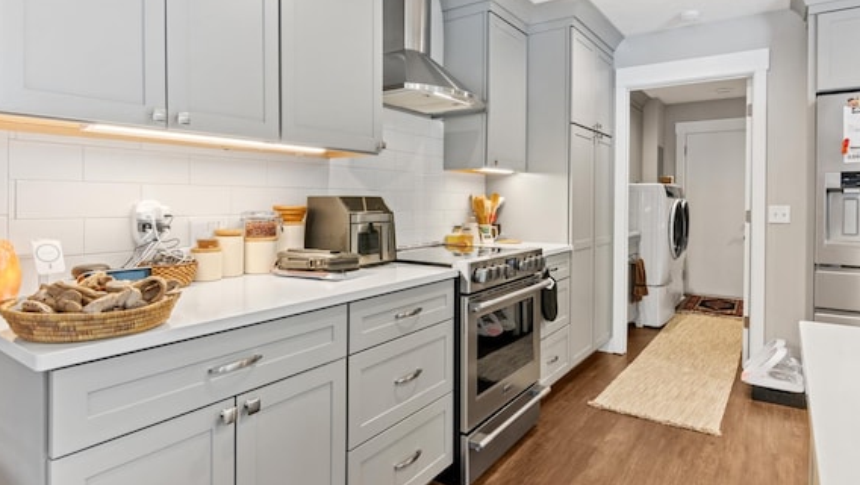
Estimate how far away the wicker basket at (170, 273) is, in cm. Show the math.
Opposite edges: (150, 274), (196, 270)
Physical size ~ 15.3 cm
Apparent size = sqrt((196 - 150)**2 + (274 - 270)**2) = 46 px
Focal length ~ 520 px
Depth = focal length * physical size / apparent size = 520 * 15.3 / 46 = 173.0 cm
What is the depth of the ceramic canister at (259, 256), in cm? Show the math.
Opposite edges: (259, 238), (259, 274)
Physical size ~ 14.4 cm
Apparent size = 274 - 238 = 36 px
Depth = focal length * physical size / apparent size = 520 * 14.4 / 36 = 208.0 cm
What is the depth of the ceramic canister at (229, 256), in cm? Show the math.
Opposite edges: (228, 228), (232, 277)
Physical size ~ 18.7 cm
Apparent size = sqrt((232 - 228)**2 + (277 - 228)**2) = 49 px
Depth = focal length * physical size / apparent size = 520 * 18.7 / 49 = 198.4 cm
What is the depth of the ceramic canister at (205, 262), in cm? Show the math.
Opposite edges: (207, 238), (207, 281)
Physical size ~ 15.6 cm
Apparent size = 281 - 238 = 43 px
Depth = focal length * physical size / apparent size = 520 * 15.6 / 43 = 188.7 cm
